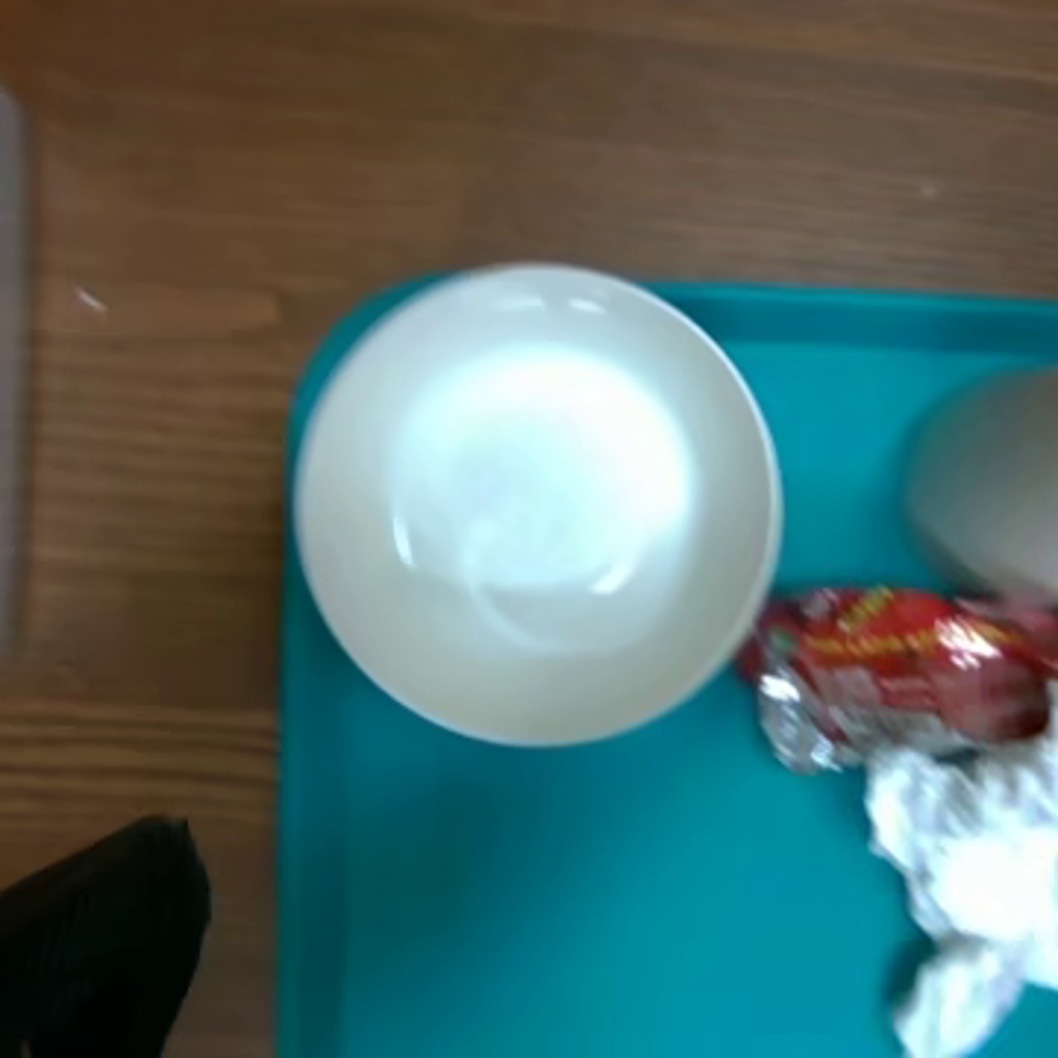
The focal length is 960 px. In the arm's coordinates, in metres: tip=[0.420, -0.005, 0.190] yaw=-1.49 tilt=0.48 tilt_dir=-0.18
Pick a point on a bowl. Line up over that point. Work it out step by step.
Bowl: pixel (536, 504)
Going straight down, the gripper lands at: (574, 655)
Offset right in the picture ≈ -0.011 m
Offset up in the picture ≈ 0.042 m
Picture right, in the arm's axes = (cos(yaw), sin(yaw)) = (cos(-1.49), sin(-1.49)) = (0.081, -0.997)
Picture up, in the arm's axes = (-sin(yaw), cos(yaw)) = (0.997, 0.081)
Move = offset right · picture right + offset up · picture up = -0.011 · (0.081, -0.997) + 0.042 · (0.997, 0.081) = (0.041, 0.014) m
Goal = tip + move = (0.420, -0.005) + (0.041, 0.014) = (0.461, 0.009) m
Distance to move = √(0.041² + 0.014²) = 0.043 m
Lined up before the move (within 0.02 m)? 0.043 ≥ 0.02, so no
